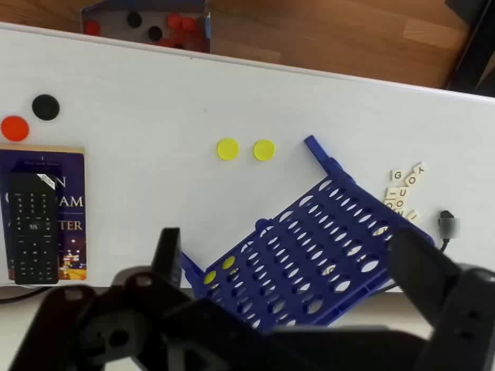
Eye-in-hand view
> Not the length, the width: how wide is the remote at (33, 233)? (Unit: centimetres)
6.3cm
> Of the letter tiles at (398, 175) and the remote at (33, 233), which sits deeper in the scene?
The letter tiles
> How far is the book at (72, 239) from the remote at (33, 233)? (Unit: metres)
0.055m
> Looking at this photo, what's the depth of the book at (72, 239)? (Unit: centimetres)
56.9cm
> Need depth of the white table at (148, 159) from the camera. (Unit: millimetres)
550mm
